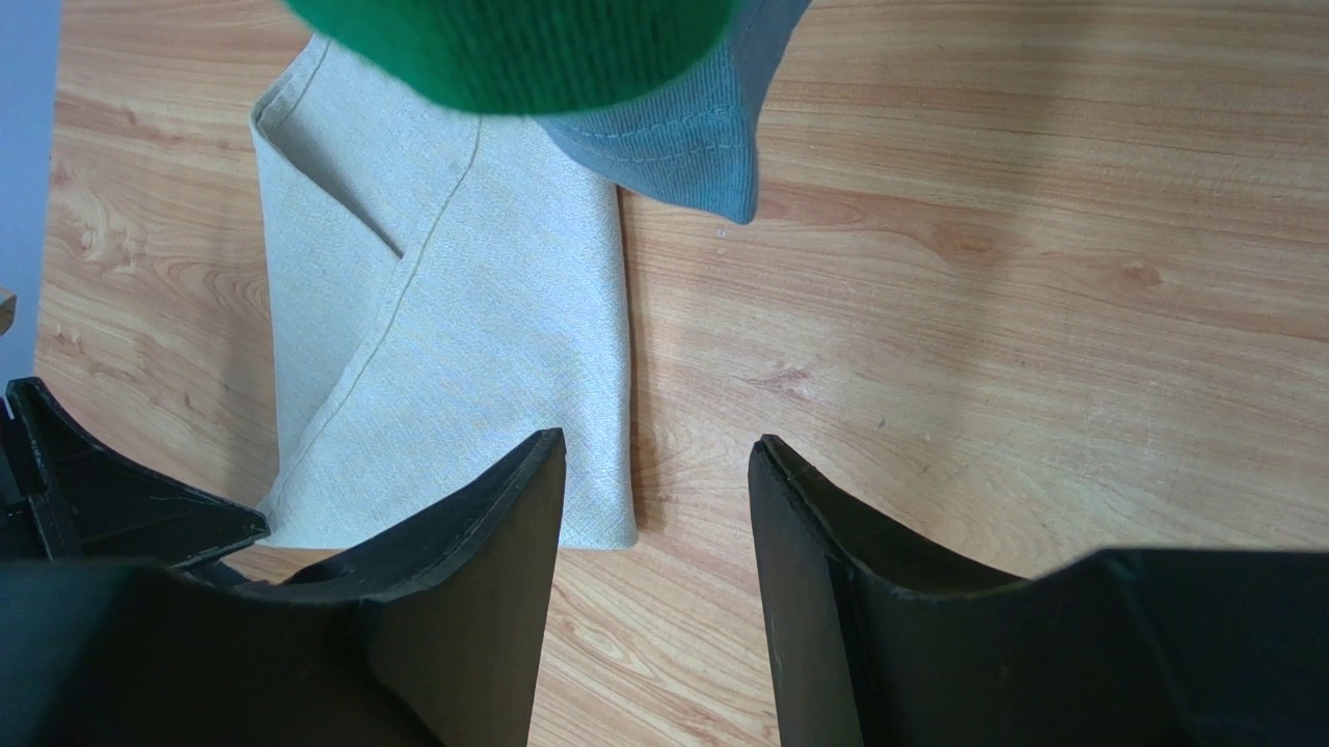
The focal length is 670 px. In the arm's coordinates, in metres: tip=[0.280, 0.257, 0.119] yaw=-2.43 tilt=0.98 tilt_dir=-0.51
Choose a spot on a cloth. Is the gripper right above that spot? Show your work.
Cloth: pixel (440, 226)
Where the gripper would land: (792, 421)
Offset right in the picture ≈ -0.166 m
Offset up in the picture ≈ 0.089 m
Picture right, in the arm's axes = (cos(yaw), sin(yaw)) = (cos(-2.43), sin(-2.43)) = (-0.757, -0.653)
Picture up, in the arm's axes = (-sin(yaw), cos(yaw)) = (0.653, -0.757)
Move = offset right × picture right + offset up × picture up = -0.166 × (-0.757, -0.653) + 0.089 × (0.653, -0.757) = (0.184, 0.041) m
Target = tip + move = (0.280, 0.257) + (0.184, 0.041) = (0.464, 0.298) m
Length of the move = √(0.184² + 0.041²) = 0.189 m
Lined up (within 0.02 m)? 0.189 ≥ 0.02, so no
